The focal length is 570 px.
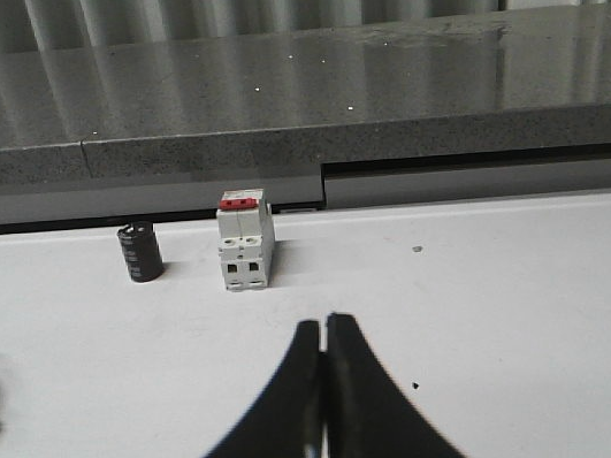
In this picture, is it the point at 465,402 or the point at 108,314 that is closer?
the point at 465,402

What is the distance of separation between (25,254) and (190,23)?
0.71 m

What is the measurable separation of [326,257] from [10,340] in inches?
10.18

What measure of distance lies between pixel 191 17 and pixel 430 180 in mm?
753

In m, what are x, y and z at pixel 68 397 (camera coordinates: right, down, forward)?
(-0.156, 0.111, 0.386)

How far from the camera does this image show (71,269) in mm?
537

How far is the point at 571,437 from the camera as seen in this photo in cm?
31.1

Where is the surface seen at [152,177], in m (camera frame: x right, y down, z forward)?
(-0.156, -0.052, 0.583)

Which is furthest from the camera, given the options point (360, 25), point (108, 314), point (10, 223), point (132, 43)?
point (132, 43)

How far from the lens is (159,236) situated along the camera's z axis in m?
0.58

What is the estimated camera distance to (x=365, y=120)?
539 mm

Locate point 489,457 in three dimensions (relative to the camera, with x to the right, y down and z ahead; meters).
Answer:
(0.098, 0.121, 0.306)

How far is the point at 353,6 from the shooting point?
1065 mm

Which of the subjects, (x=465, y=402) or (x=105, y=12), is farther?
(x=105, y=12)

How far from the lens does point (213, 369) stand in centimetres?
39.4

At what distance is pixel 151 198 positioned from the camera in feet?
1.95

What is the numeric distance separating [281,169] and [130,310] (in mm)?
203

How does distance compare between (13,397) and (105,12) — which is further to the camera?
(105,12)

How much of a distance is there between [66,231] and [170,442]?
13.33 inches

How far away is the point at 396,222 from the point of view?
551 millimetres

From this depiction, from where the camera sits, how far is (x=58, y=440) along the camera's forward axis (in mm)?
354

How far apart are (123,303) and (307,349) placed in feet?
1.34

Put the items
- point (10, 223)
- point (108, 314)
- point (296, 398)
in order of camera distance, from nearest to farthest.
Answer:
1. point (296, 398)
2. point (108, 314)
3. point (10, 223)
